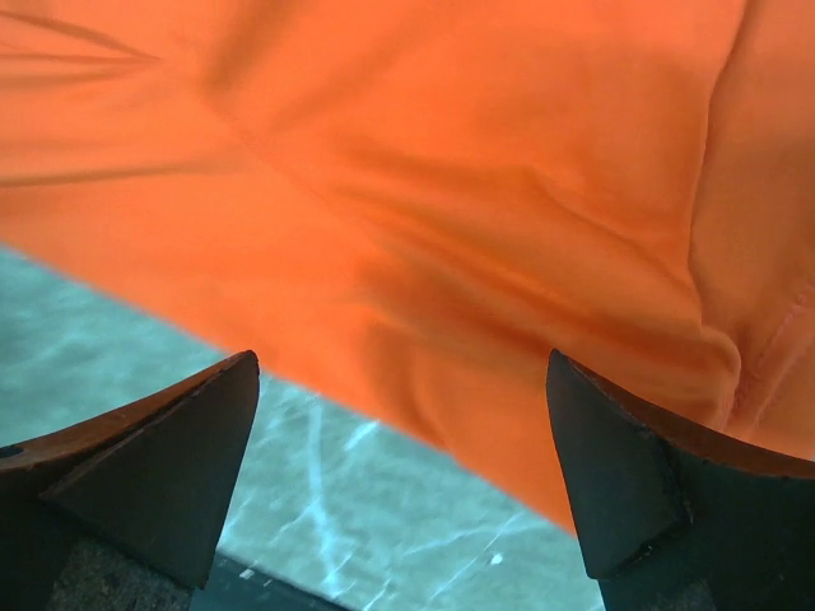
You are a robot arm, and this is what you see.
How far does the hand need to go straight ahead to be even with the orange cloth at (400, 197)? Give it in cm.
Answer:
6.1 centimetres
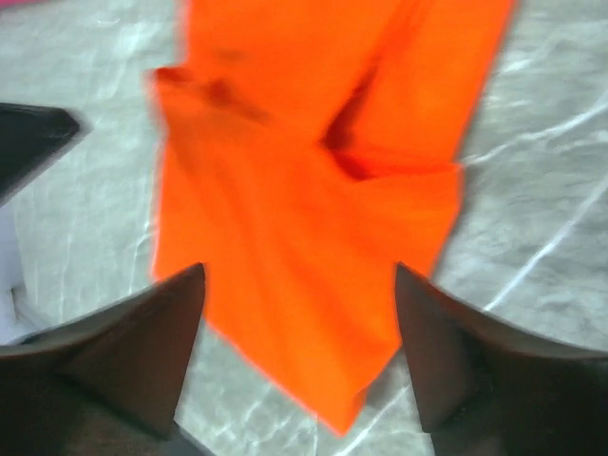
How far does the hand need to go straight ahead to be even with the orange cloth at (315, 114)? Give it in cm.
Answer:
9.7 centimetres
